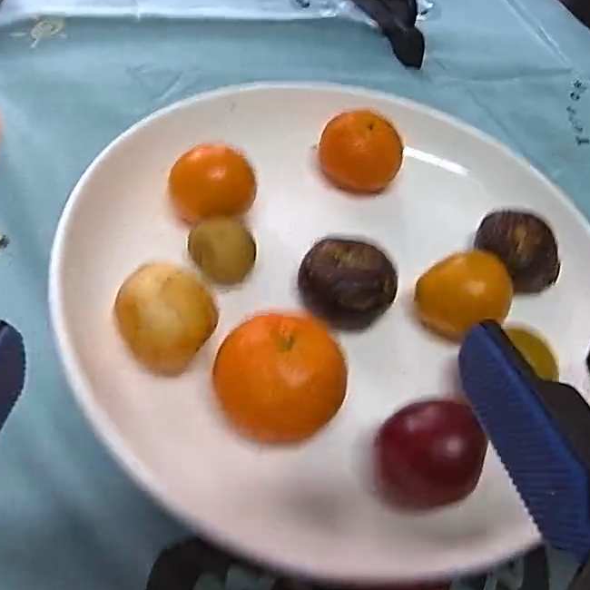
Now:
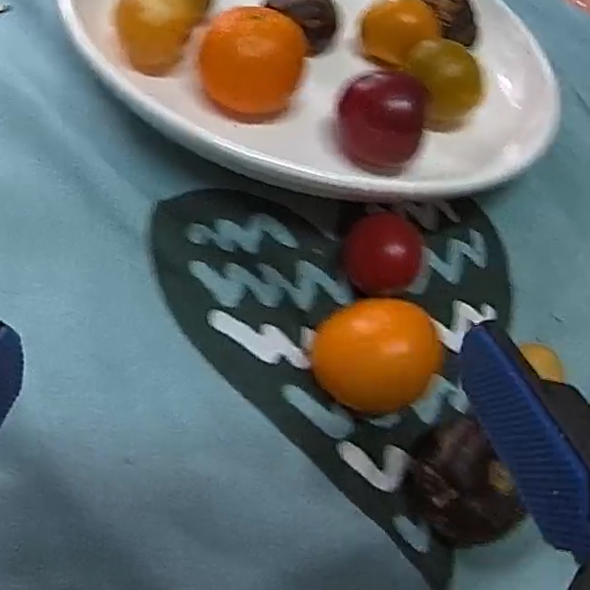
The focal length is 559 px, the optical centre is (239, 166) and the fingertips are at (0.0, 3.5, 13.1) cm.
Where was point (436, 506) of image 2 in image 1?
out of view
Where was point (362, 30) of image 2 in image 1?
[419, 292]
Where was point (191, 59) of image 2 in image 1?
[210, 358]
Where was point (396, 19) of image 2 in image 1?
[461, 289]
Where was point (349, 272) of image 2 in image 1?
out of view
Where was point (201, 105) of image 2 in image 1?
[217, 426]
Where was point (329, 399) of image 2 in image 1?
out of view
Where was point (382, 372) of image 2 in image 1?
out of view
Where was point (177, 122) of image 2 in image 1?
[177, 504]
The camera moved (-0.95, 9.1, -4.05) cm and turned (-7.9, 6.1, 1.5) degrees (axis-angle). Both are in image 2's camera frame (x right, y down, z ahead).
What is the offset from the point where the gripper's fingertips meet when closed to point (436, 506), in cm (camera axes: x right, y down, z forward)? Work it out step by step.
Same point in image 1: out of view, so can't triangulate
Depth by eye ≈ 13.2 cm
Right of the camera ≈ 5.7 cm
Down from the camera ≈ 9.8 cm
From the fingertips = (right, down, depth) - fingertips = (5.7, 9.8, 13.2) - (0.0, 3.5, 13.1) = (5.7, 6.3, 0.1) cm
Between the fingers? no
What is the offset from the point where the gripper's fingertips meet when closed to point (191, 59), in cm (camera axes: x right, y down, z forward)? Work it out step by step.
Same point in image 1: (210, 358)
Lens distortion: small
Corrected for the turn = (210, 358) rotated by (7.9, -6.1, -1.5) degrees = (156, 278)
Disparity in y = 278 - 59 = 219 px
Pixels from centre = 278 - 166 = 112 px
Depth = (focal length · move down - pixels from centre · move ahead) / disparity = (559 · 9.1 - 112 · (-4.05)) / 219 = (5086.9 - (-453.6)) / 219 = 5540.5 / 219 = 25.3 cm
Right of the camera = (x - centre x) · depth / focal length = (191 - 239) · 25.3 / 559 = -2.2 cm
Down from the camera = (y - centre y) · depth / focal length = (59 - 166) · 25.3 / 559 = -4.8 cm
From the fingertips = (right, down, depth) - fingertips = (-2.2, -4.8, 25.3) - (0.0, 3.5, 13.1) = (-2.2, -8.3, 12.2) cm
Between the fingers? no
